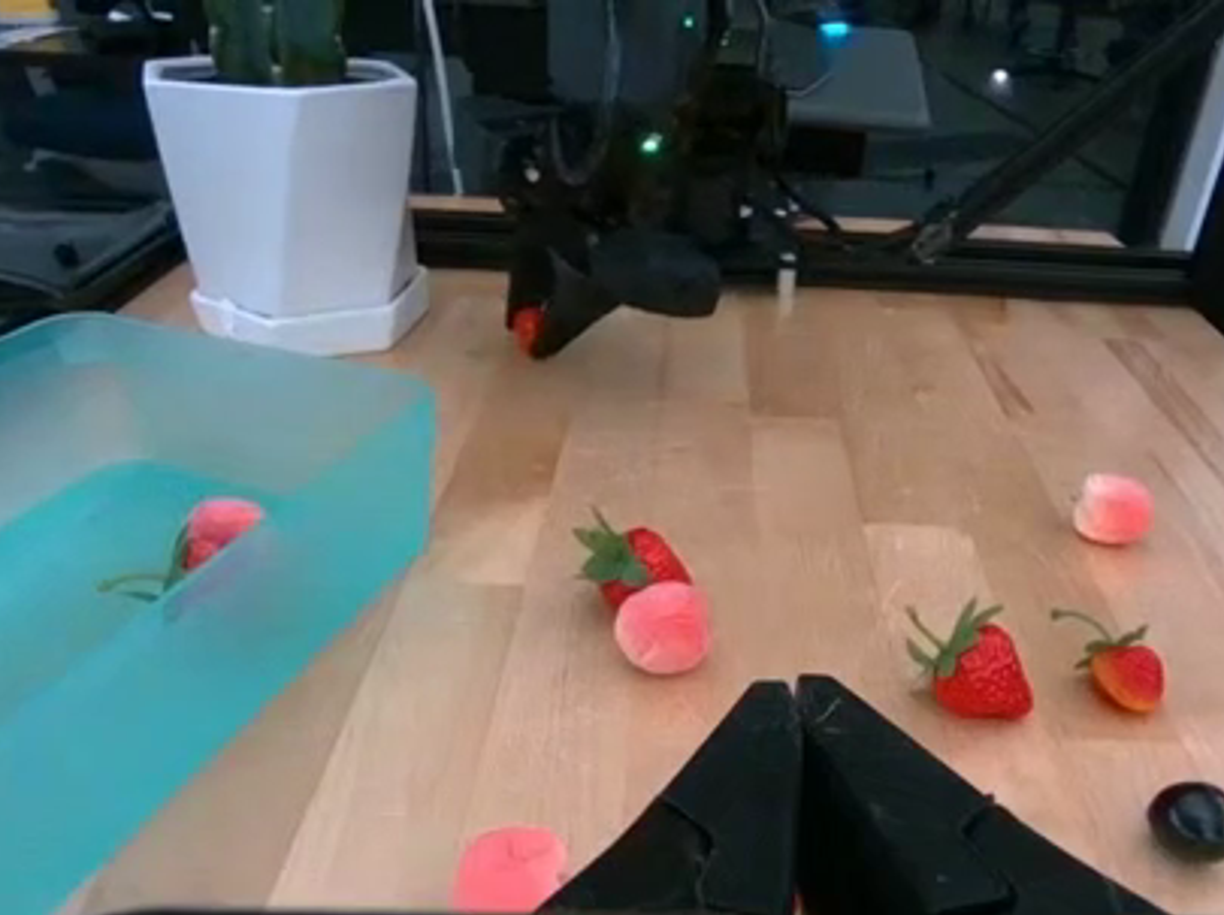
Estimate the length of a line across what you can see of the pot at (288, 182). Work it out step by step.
True size ≈ 11.7 cm
Edges: (176, 209), (405, 198)
Size in pixels = √((405 − 176)² + (209 − 198)²) = 229 px
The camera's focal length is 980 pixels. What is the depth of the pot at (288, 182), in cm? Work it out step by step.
Distance from the camera = focal length × true size / size in pixels = 980 × 11.7 / 229 = 50.1 cm
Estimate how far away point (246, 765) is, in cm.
30.4
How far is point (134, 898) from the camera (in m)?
0.264
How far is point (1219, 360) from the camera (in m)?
0.628
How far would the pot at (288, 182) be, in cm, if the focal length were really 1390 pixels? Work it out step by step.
Distance from the camera = focal length × true size / size in pixels = 1390 × 11.7 / 229 = 71.0 cm
